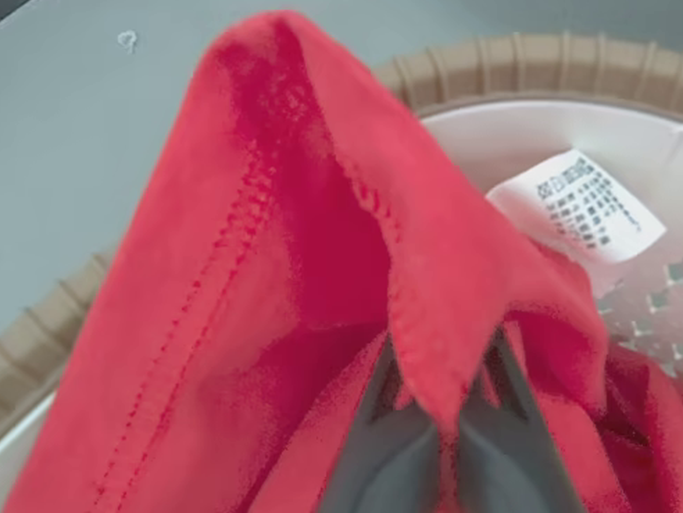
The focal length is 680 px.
(1) Tell me the distance from the viewpoint to the white label seen at (578, 206). Use cm. Round it.
Solution: 14 cm
(2) How far is the white label seen at (578, 206) to the spot at pixel (61, 31)? Use cm. Round it.
Solution: 31 cm
(3) Give the depth of the spot at pixel (61, 31) relative to the camera. Use cm. Round it.
Solution: 36 cm
(4) Camera-to-spot at pixel (496, 24) range? Use cm. Round it.
Solution: 32 cm
